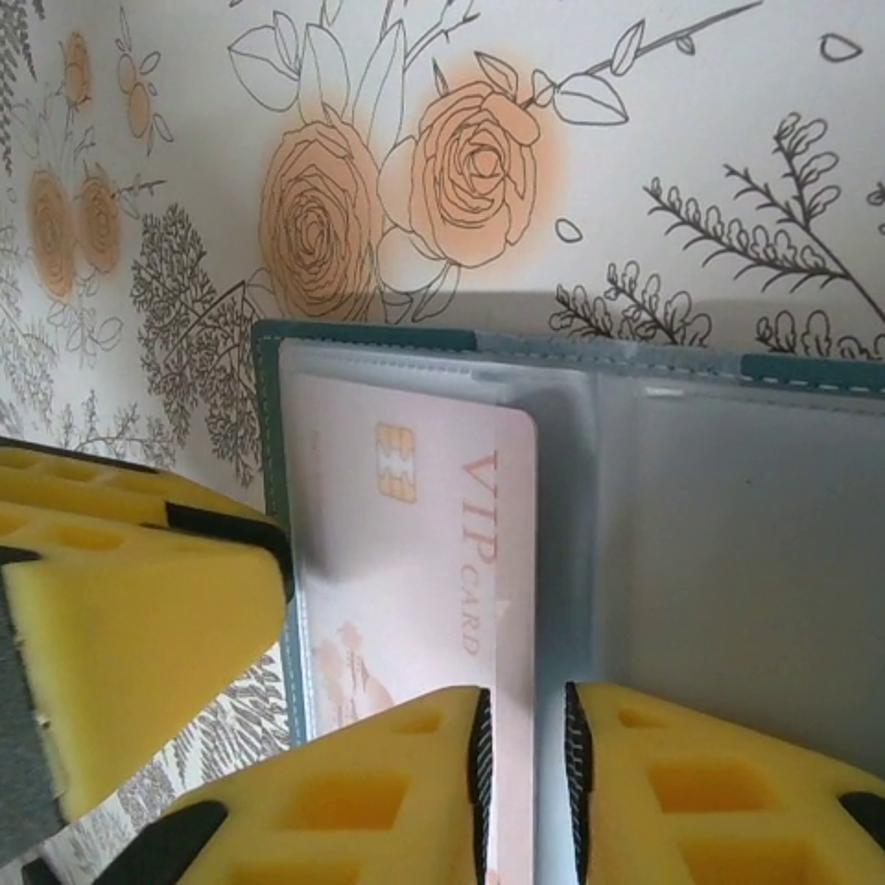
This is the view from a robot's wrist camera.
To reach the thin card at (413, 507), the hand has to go left.
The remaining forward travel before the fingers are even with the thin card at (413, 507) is 26 millimeters.
